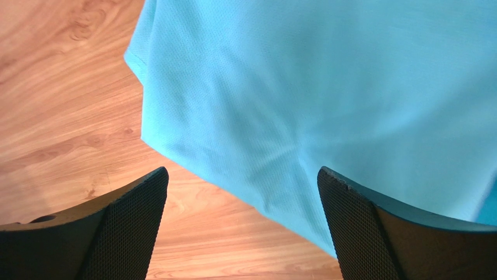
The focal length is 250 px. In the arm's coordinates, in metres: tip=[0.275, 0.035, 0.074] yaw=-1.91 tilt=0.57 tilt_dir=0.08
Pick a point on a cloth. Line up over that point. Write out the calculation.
Cloth: pixel (296, 86)
Where the gripper would land: (265, 131)
Offset right in the image: about 0.023 m
Offset up in the image: about 0.039 m
Image right, in the arm's axes = (cos(yaw), sin(yaw)) = (cos(-1.91), sin(-1.91)) = (-0.333, -0.943)
Image up, in the arm's axes = (-sin(yaw), cos(yaw)) = (0.943, -0.333)
Move = offset right * image right + offset up * image up = 0.023 * (-0.333, -0.943) + 0.039 * (0.943, -0.333) = (0.029, -0.035) m
New position = tip + move = (0.275, 0.035) + (0.029, -0.035) = (0.304, 0.000) m
Length of the move = sqrt(0.029^2 + (-0.035)^2) = 0.045 m
Lined up already (within 0.02 m)? 0.045 >= 0.02, so no
